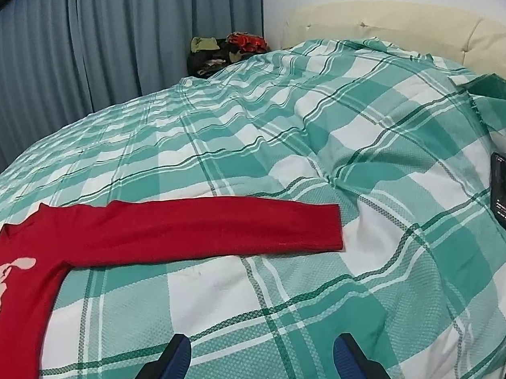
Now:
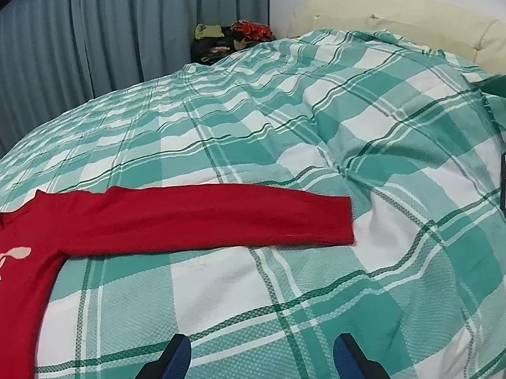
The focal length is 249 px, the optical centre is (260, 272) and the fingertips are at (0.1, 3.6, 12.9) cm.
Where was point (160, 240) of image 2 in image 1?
[158, 251]
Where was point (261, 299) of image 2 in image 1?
[251, 304]
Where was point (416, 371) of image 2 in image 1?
[401, 370]
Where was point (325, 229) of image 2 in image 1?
[314, 237]
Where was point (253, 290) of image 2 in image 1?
[244, 295]
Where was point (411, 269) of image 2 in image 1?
[397, 272]
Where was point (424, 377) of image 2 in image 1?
[411, 375]
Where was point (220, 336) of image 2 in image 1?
[212, 338]
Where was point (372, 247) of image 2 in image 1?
[359, 252]
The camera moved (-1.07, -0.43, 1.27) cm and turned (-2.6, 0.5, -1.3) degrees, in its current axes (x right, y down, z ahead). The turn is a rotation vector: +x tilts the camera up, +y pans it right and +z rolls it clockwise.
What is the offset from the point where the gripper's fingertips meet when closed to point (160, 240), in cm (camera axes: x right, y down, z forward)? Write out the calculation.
In image 1: (158, 251)
Lens distortion: small
With the camera's turn undone = (158, 251) rotated by (2.6, -0.5, 1.3) degrees = (156, 237)
Shift in x = 156 - 160 = -4 px, too small to triangulate
Depth ≈ 23.5 cm
Right of the camera ≈ -10.1 cm
Down from the camera ≈ -3.2 cm
Offset = (right, down, depth) - fingertips = (-10.1, -3.2, 23.5) - (0.1, 3.6, 12.9) = (-10.2, -6.8, 10.6) cm
If I closed now, would that point be between the fingertips? no
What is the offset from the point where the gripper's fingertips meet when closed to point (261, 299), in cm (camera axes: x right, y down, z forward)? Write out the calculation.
In image 1: (251, 304)
Lens distortion: small
With the camera's turn undone = (251, 304) rotated by (2.6, -0.5, 1.3) degrees = (248, 292)
Shift in x = 248 - 261 = -13 px
Pixels from centre = 248 - 260 = -12 px
Depth = (focal length × move right - pixels from centre × move ahead) / shift = (249 × (-1.07) - (-12) × 1.27) / (-13) = (-266.43 - (-15.24)) / (-13) = -251.19 / (-13) = 19.3 cm
Right of the camera = (x - centre x) × depth / focal length = (261 - 260) × 19.3 / 249 = 0.1 cm
Down from the camera = (y - centre y) × depth / focal length = (299 - 272) × 19.3 / 249 = 2.1 cm
Offset = (right, down, depth) - fingertips = (0.1, 2.1, 19.3) - (0.1, 3.6, 12.9) = (0.0, -1.5, 6.4) cm
If I closed now, would that point be between the fingertips? no
